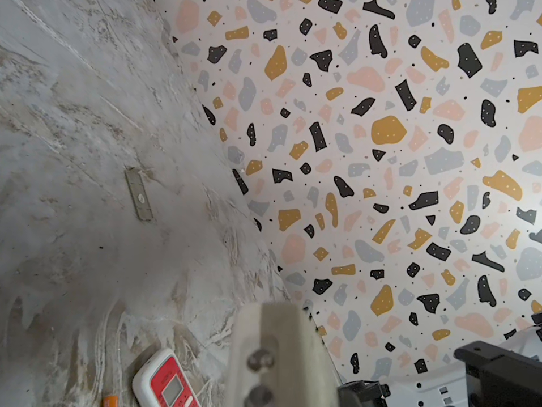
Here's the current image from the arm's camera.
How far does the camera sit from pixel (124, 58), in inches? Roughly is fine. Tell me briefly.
Close to 21 inches.
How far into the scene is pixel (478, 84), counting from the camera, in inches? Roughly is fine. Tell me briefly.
Looks like 27 inches.
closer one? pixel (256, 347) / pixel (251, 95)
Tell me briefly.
Pixel (256, 347), by the look of it.
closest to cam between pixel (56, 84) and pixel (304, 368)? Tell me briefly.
The nearer one is pixel (304, 368).
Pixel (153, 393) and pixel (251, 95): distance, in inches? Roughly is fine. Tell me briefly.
Roughly 23 inches in a straight line.
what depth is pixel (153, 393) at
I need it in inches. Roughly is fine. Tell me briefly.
13 inches, roughly.
